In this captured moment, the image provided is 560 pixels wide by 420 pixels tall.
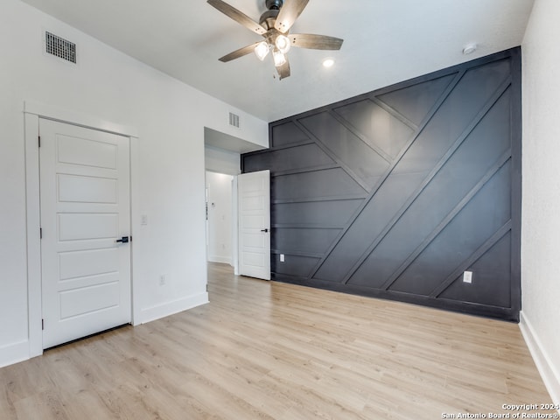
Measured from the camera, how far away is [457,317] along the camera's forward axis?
301 centimetres

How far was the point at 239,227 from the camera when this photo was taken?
5309 millimetres

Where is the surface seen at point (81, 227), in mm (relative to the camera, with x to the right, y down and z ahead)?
(-1956, 168, 2537)

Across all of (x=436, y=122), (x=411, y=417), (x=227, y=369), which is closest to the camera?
(x=411, y=417)

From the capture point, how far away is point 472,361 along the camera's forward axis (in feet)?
6.86

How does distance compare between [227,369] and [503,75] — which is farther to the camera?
[503,75]

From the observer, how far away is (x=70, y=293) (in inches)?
96.7

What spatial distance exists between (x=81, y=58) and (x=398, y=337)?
4179 mm

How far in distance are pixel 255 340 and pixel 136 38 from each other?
3241 millimetres

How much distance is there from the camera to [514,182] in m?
2.81

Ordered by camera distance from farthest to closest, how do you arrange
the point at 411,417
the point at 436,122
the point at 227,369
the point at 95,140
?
the point at 436,122 > the point at 95,140 > the point at 227,369 > the point at 411,417

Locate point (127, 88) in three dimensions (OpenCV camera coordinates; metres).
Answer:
(-1.72, -1.36, 2.89)

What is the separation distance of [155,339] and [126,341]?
260 millimetres

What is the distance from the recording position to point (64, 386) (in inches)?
72.6

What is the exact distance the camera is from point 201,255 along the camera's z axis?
362 cm

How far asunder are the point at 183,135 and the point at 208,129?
1.61 feet

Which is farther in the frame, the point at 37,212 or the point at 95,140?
the point at 95,140

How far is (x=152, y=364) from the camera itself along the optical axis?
2.11 m

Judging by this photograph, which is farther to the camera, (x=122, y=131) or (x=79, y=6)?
(x=122, y=131)

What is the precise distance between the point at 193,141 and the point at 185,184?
618 millimetres

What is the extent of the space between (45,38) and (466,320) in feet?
16.8

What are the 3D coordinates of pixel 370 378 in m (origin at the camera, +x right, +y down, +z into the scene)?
(0.67, 1.24, 1.90)

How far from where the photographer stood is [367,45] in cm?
272
